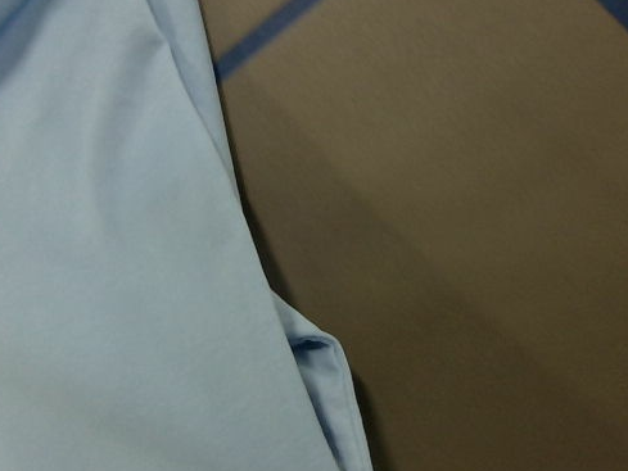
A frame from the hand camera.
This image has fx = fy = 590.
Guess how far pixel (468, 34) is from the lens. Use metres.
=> 0.220 metres
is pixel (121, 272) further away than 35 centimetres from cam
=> no
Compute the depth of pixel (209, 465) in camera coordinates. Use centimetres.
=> 20.5 centimetres
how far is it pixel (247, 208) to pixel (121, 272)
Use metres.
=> 0.056 metres
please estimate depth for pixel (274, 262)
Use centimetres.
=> 22.8 centimetres
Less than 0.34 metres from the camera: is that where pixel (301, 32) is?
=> yes
